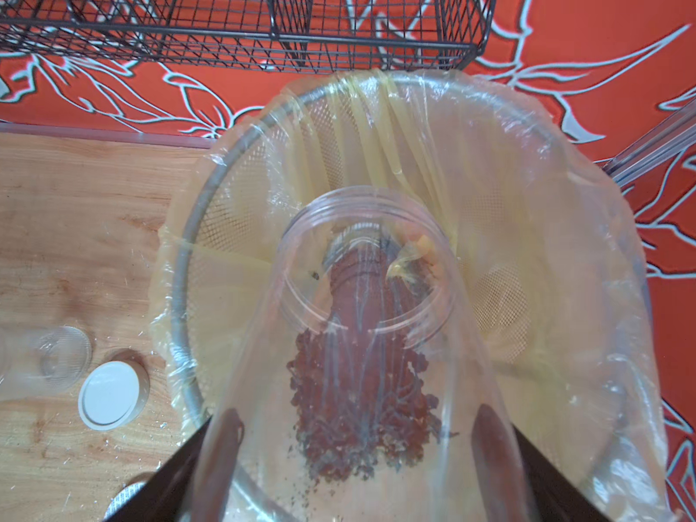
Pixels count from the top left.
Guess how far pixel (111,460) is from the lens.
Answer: 39.9 cm
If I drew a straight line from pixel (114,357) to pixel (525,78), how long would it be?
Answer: 66.4 cm
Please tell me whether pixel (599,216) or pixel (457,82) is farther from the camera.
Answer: Pixel (457,82)
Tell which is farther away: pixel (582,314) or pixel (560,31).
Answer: Pixel (560,31)
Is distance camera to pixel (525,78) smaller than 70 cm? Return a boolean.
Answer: True
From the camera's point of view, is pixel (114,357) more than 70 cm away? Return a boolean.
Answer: False
